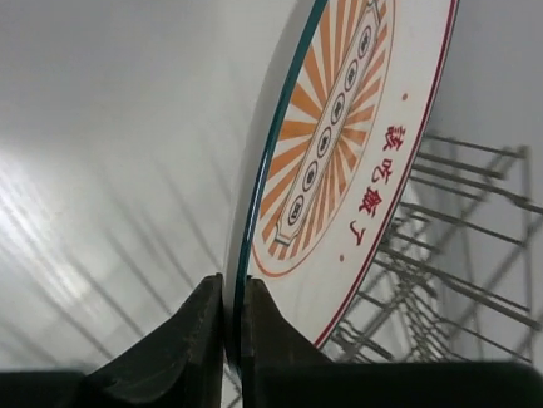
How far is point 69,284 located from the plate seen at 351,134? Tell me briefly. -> 24.6 centimetres
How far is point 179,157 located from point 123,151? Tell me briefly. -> 5.0 centimetres
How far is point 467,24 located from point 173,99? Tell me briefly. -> 31.2 centimetres
